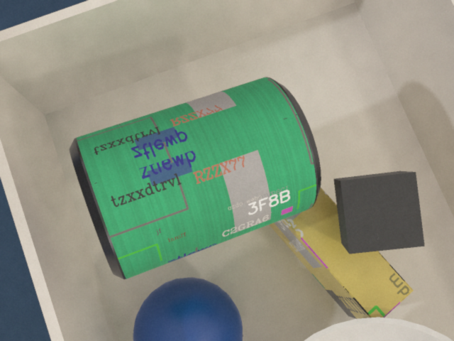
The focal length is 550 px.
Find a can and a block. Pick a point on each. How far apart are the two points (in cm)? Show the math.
Can: pixel (196, 174), depth ≈ 24.9 cm
Block: pixel (379, 212), depth ≈ 27.8 cm
Gap across the image ≈ 9.2 cm
Depth gap = 27.8 − 24.9 = 2.9 cm
Straight-line distance = √(gap across the image² + depth gap²) = √(9.2² + 2.9²) = 9.6 cm
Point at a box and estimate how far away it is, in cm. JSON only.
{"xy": [338, 269], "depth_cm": 31.4}
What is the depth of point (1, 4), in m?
0.429
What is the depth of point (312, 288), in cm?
38.4
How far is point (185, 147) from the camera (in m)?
0.252
